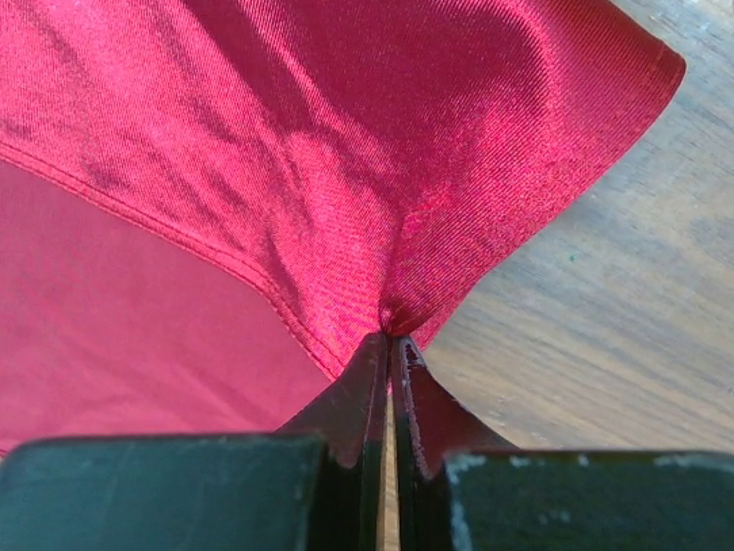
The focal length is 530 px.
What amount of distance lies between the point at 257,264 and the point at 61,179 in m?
0.070

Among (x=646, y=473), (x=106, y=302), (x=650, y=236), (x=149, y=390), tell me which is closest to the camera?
(x=646, y=473)

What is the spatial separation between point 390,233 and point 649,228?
0.236 ft

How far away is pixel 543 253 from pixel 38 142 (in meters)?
0.161

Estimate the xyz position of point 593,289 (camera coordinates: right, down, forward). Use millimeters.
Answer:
(69, 4, 158)

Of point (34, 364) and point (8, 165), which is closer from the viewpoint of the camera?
point (8, 165)

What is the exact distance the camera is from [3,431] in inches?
11.15

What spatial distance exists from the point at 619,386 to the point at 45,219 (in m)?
0.208

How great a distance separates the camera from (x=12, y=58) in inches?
6.21

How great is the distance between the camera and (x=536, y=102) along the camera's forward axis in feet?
0.399

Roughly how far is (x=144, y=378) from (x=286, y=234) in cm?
11.1

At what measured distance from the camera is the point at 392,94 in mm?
136

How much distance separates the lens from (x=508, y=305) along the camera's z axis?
16.9 cm

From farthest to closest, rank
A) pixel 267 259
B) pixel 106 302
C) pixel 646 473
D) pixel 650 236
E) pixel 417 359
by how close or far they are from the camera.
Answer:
pixel 106 302 > pixel 267 259 > pixel 650 236 > pixel 417 359 > pixel 646 473

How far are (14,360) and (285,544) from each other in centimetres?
26.5

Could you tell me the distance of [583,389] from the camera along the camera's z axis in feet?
0.595

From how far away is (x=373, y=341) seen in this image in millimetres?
135

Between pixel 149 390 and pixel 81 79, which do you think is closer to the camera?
pixel 81 79

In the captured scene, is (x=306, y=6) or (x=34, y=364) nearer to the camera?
(x=306, y=6)

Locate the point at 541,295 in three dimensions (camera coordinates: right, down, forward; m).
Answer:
(0.054, 0.006, 0.164)

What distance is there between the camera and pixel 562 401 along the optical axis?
18.7 cm

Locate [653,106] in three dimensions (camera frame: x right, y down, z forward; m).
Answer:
(0.065, -0.039, 0.118)

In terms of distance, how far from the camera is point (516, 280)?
16.3cm
